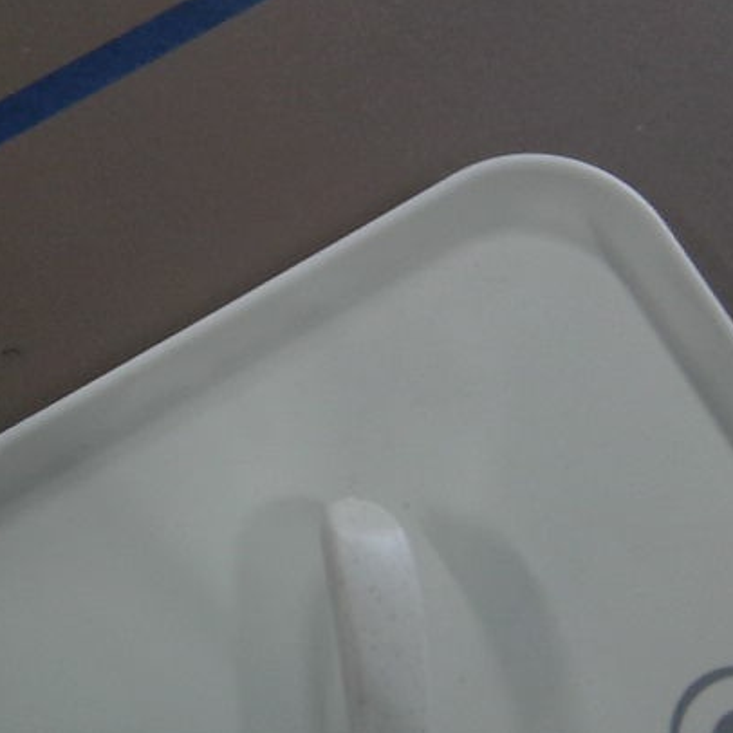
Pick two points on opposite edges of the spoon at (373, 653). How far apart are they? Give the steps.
Real size ~ 1.6 cm
Opposite edges: (341, 658), (427, 646)
Apparent size = sqrt((427 - 341)**2 + (658 - 646)**2) = 87 px
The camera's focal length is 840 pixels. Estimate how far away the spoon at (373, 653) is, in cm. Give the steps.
Distance = focal length * real size / apparent size = 840 * 1.6 / 87 = 15.4 cm
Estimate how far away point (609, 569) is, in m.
0.184
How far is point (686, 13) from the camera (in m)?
0.210
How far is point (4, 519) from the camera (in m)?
0.182
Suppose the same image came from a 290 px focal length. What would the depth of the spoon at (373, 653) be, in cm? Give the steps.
Distance = focal length * real size / apparent size = 290 * 1.6 / 87 = 5.3 cm
